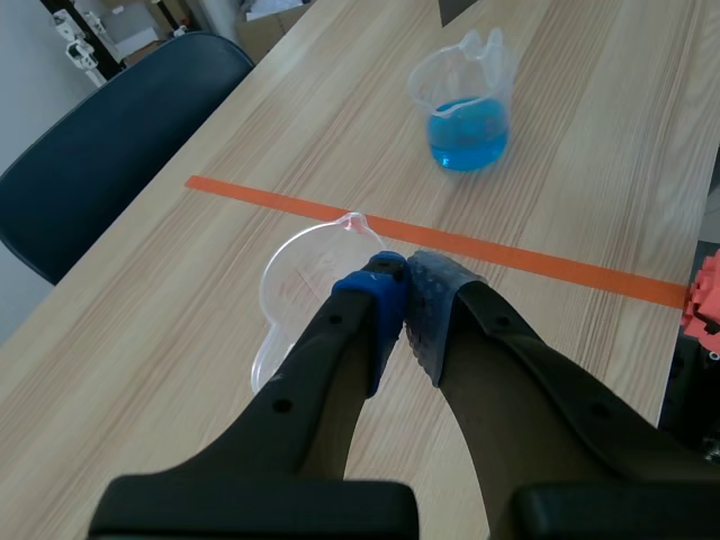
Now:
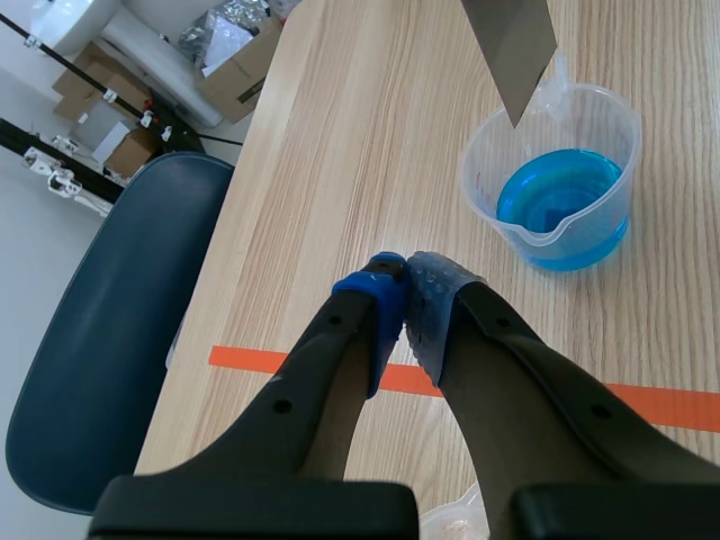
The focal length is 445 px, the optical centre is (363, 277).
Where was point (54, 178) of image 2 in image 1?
[74, 45]
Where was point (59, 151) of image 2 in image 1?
[87, 25]
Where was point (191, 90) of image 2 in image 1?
[229, 26]
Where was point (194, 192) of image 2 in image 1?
[217, 70]
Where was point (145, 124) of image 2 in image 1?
[177, 36]
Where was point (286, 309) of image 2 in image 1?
[259, 162]
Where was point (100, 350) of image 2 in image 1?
[95, 156]
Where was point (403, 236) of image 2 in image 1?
[363, 135]
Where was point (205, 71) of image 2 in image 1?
[248, 15]
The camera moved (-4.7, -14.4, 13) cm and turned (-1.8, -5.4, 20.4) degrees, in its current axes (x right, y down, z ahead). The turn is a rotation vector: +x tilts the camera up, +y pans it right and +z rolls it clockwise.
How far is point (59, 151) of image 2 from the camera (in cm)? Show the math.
Match in image 1: (87, 25)
Lens distortion: small
With the camera's turn undone = (87, 25) rotated by (1.8, 5.4, -20.4) degrees = (70, 123)
Disparity in y = 123 − 151 = -28 px
Pixels from centre = 123 − 277 = -154 px
Depth = (focal length × move down − pixels from centre × move ahead) ÷ disparity = (445 × (-14.4) − (-154) × 13) ÷ (-28) = (-6408 − (-2002)) ÷ (-28) = -4406 ÷ (-28) = 157.4 cm
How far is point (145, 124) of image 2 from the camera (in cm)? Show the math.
Match in image 1: (177, 36)
Lens distortion: small
With the camera's turn undone = (177, 36) rotated by (1.8, 5.4, -20.4) degrees = (150, 100)
Disparity in y = 100 − 124 = -24 px
Pixels from centre = 100 − 277 = -177 px
Depth = (focal length × move down − pixels from centre × move ahead) ÷ disparity = (445 × (-14.4) − (-177) × 13) ÷ (-24) = (-6408 − (-2301)) ÷ (-24) = -4107 ÷ (-24) = 171.1 cm
